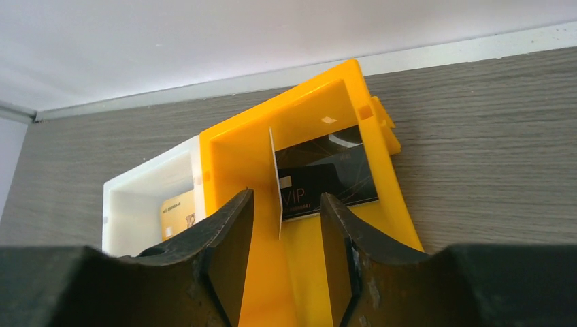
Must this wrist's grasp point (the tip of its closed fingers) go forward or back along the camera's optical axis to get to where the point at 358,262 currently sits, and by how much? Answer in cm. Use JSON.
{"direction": "back", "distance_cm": 8.3}

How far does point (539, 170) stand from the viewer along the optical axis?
6.83 inches

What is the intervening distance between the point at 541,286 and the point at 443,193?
0.594ft

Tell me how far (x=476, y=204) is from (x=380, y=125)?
0.302 ft

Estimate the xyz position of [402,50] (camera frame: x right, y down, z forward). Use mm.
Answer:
(92, -94, 240)

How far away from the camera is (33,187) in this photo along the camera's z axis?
52.0 centimetres

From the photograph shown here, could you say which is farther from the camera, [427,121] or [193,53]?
[193,53]

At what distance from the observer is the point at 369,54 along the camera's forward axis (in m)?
0.26

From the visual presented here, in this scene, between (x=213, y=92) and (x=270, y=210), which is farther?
(x=213, y=92)

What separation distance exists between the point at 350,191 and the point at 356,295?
14.0 centimetres

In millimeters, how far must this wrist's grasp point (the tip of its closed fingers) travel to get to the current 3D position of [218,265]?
72

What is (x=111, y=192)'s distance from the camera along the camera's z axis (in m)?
0.25

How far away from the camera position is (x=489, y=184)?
0.605ft

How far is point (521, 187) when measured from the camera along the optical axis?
17.6cm

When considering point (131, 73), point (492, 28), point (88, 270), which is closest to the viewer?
point (88, 270)

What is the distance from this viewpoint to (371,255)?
68 millimetres

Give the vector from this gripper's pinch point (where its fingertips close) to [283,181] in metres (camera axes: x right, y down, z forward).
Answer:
(-0.002, -0.004, 0.082)

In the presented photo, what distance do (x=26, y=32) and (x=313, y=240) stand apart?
0.36m

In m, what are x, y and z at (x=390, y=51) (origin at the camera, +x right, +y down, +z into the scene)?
(0.084, -0.095, 0.245)

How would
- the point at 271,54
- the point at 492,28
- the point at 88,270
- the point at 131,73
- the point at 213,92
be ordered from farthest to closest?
1. the point at 131,73
2. the point at 213,92
3. the point at 271,54
4. the point at 492,28
5. the point at 88,270

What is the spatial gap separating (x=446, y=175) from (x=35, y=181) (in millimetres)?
652

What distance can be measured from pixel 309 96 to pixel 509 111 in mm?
130

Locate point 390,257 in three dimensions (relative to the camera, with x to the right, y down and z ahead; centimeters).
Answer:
(2.3, 2.1, 6.7)

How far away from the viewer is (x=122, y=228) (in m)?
0.25

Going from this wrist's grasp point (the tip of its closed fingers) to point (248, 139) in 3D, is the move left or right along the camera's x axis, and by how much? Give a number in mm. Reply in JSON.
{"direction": "left", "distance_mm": 27}

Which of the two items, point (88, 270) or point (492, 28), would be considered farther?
point (492, 28)

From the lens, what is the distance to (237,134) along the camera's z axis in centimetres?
20.1
